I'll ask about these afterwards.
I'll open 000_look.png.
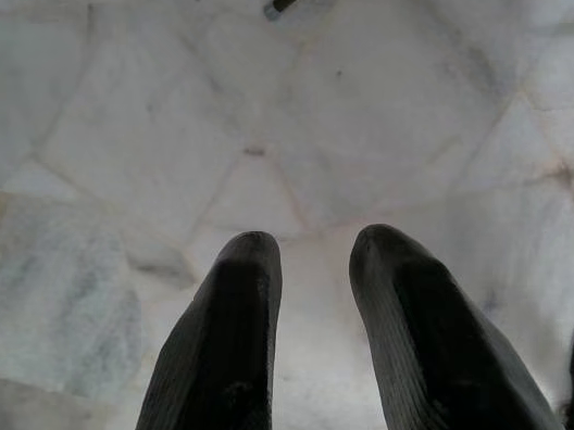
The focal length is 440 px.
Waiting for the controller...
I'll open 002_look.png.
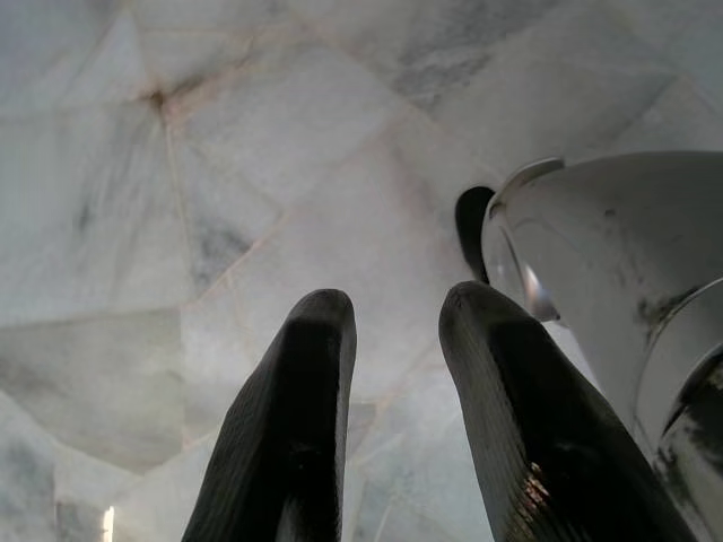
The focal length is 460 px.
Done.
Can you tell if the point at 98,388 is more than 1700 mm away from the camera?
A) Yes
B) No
B
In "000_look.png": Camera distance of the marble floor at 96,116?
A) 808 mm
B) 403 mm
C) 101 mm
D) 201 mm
A
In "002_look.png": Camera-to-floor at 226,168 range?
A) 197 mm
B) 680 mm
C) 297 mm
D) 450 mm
B
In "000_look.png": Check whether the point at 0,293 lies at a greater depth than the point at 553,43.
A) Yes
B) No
A
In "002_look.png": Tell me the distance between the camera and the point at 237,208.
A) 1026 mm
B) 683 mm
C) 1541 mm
B
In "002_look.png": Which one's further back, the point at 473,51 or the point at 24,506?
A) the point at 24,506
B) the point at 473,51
A
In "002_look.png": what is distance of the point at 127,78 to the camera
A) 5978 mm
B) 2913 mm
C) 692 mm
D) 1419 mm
C
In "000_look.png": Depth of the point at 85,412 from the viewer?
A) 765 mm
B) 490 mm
A
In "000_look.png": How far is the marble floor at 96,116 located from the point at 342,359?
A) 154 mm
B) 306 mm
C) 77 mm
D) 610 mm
D
